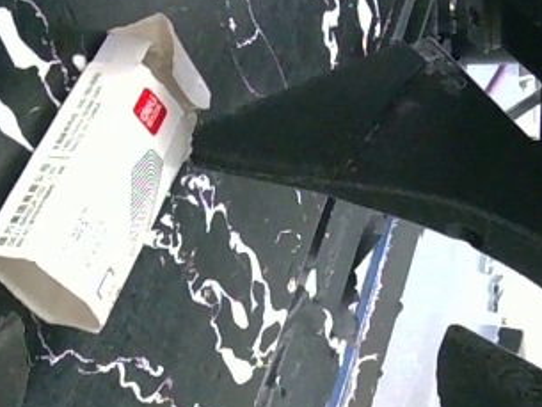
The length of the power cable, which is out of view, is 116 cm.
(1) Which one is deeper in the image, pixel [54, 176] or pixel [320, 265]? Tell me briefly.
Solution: Pixel [320, 265] lies farther out.
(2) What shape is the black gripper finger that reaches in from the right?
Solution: It is a wedge that narrows towards its tip.
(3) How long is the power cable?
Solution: 116 cm
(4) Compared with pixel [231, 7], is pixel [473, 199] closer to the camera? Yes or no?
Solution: yes
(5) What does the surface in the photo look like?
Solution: It is a dark surface with white, marble-like veins running across it.
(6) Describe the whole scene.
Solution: An open, mostly white carton with a red mark and printed text lies on a dark, marble-patterned surface. A black, tapered gripper finger reaches in from the right, with its tip near the carton. The lower right of the view is bright and washed out, with a blue strip running beside it.
